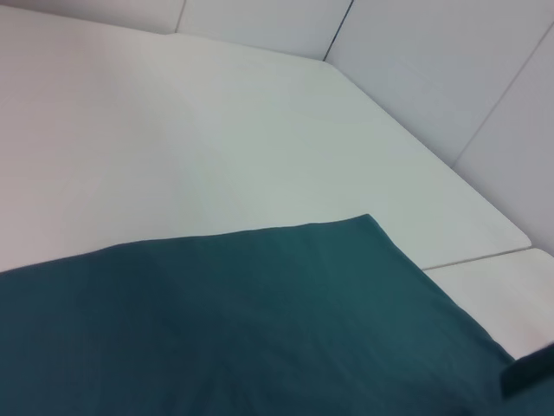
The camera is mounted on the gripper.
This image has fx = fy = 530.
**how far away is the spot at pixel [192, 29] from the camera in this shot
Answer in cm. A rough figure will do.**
96 cm

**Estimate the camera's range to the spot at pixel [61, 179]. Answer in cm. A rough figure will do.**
50 cm

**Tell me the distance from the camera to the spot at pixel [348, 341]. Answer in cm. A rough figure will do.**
49 cm

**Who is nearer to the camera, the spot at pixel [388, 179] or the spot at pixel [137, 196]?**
the spot at pixel [137, 196]

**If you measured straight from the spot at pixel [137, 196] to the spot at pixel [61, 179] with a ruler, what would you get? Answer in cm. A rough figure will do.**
7 cm

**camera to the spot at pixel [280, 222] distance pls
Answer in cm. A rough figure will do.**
60 cm

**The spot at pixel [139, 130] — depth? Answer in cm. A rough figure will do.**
63 cm

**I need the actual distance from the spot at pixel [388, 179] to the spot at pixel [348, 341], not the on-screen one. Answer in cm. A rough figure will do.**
39 cm

